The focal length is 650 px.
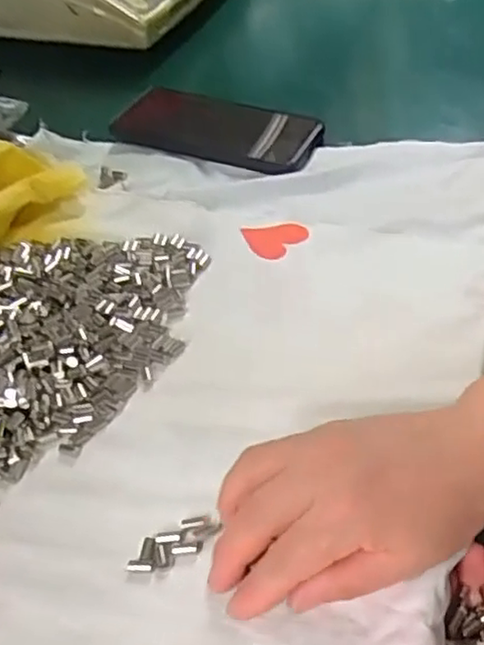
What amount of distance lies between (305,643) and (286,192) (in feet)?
1.087

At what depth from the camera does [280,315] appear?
16.34 inches

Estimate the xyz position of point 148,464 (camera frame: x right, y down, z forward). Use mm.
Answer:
(-46, 75, 341)

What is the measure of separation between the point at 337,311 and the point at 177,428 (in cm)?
12.4

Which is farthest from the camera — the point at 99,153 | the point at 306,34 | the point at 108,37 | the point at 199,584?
the point at 306,34

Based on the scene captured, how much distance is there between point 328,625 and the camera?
0.260m

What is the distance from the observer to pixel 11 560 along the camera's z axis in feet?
1.034

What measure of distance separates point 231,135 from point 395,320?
0.588m

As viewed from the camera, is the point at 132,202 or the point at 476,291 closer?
the point at 476,291

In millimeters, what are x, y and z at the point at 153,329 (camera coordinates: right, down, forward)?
(-51, 7, 416)

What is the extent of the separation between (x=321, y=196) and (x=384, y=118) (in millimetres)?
633

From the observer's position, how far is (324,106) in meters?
1.053

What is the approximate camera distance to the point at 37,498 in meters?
0.338

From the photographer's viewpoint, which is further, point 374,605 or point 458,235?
point 458,235

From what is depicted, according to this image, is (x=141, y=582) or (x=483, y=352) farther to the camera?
(x=483, y=352)

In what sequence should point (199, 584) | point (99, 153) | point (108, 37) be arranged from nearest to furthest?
point (199, 584), point (99, 153), point (108, 37)

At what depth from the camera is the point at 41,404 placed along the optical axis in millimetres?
376

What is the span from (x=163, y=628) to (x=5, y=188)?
32.6 cm

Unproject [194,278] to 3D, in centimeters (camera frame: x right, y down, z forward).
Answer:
(-2.8, -2.6, 44.8)

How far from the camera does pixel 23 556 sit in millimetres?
315

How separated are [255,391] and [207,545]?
101 millimetres

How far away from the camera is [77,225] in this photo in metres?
0.511

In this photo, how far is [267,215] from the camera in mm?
487
